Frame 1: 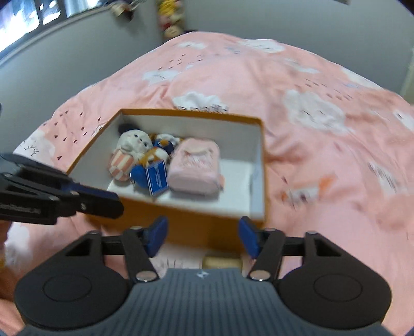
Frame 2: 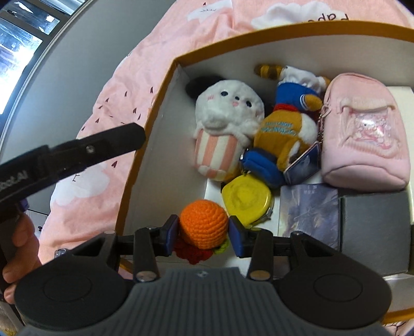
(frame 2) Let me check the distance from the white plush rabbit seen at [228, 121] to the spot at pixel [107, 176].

Going straight from the white plush rabbit seen at [228, 121] to the spot at pixel [107, 176] covers 248 millimetres.

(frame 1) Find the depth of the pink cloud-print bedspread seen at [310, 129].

From the look of it, the pink cloud-print bedspread seen at [310, 129] is 399 millimetres from the camera.

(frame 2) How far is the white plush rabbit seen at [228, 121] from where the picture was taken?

The white plush rabbit seen at [228, 121] is at a depth of 183 millimetres.

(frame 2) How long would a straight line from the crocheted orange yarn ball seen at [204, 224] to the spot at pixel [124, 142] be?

The crocheted orange yarn ball seen at [204, 224] and the spot at pixel [124, 142] sit about 68 millimetres from each other.

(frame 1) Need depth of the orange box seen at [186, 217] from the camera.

The distance between the lens and the orange box seen at [186, 217] is 223 millimetres.

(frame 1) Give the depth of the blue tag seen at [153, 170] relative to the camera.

Measured from the camera, the blue tag seen at [153, 170] is 330 millimetres away.

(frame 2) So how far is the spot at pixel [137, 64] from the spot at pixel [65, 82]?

The actual distance between the spot at pixel [137, 64] and the spot at pixel [65, 82] is close to 894 millimetres.

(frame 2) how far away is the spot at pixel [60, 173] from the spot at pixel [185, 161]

Between the spot at pixel [185, 161] and the spot at pixel [60, 173], the distance is 143 millimetres.

